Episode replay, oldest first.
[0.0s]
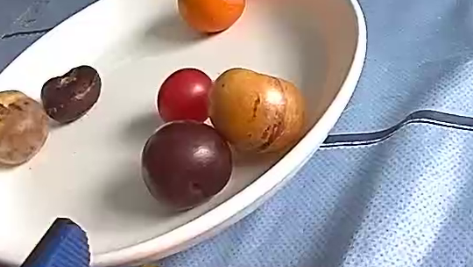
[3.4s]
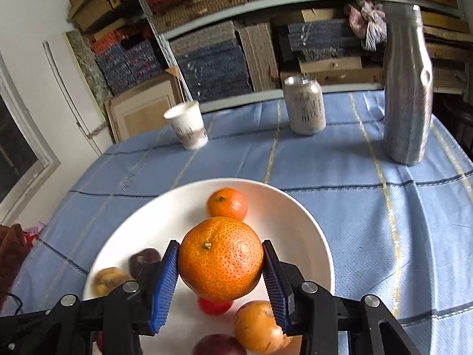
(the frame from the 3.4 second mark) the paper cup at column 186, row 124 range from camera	395 millimeters
